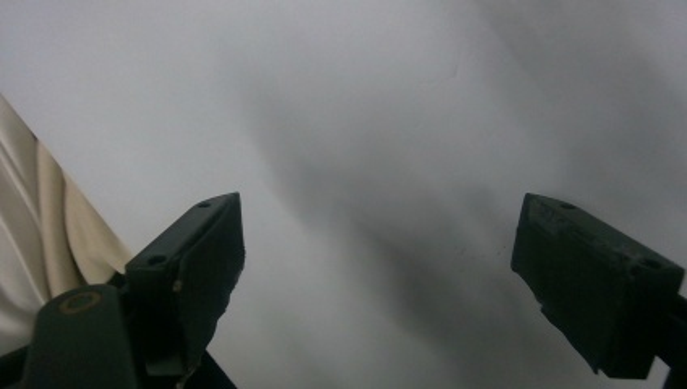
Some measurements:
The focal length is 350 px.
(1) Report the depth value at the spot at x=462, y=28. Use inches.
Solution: It's roughly 4.2 in from the lens.
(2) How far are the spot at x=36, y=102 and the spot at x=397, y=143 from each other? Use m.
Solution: About 0.154 m.
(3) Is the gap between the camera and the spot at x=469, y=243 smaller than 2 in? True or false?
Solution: False.
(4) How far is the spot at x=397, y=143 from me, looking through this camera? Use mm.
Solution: Close to 118 mm.
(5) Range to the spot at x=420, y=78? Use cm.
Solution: Roughly 11.3 cm from the viewpoint.
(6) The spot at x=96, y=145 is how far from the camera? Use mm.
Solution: Depth: 146 mm.
